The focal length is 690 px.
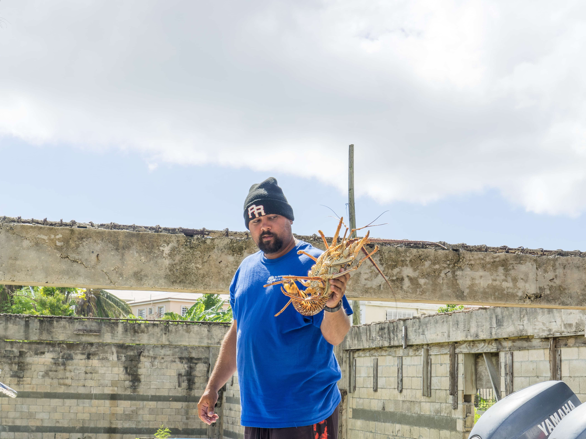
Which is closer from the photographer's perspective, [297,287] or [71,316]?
[297,287]

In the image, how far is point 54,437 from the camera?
1503 centimetres

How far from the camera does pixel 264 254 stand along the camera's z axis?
266cm

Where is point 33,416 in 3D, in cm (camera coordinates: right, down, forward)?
(-573, 436, 1506)

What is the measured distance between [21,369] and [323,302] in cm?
1473

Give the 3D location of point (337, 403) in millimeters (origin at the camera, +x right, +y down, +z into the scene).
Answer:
(165, 681, 2538)

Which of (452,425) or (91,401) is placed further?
(91,401)

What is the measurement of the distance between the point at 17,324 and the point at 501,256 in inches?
456

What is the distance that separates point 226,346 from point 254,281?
45cm

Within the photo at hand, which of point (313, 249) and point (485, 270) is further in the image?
point (485, 270)

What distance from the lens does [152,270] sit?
4.43 metres

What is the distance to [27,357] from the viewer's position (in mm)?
15216

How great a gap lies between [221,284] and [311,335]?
2.14m

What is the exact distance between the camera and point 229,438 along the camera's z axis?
45.0 feet

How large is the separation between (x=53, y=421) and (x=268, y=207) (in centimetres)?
1432

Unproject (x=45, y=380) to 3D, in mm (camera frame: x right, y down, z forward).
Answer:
(-5503, 3594, 15214)

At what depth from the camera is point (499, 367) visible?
744 cm

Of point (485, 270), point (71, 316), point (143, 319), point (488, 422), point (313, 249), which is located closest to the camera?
point (313, 249)

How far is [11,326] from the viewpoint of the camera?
13.8 meters

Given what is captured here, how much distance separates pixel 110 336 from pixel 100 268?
1040 centimetres

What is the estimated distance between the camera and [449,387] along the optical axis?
26.6ft

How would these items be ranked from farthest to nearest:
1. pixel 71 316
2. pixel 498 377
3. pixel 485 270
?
1. pixel 71 316
2. pixel 498 377
3. pixel 485 270

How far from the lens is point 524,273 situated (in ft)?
15.9
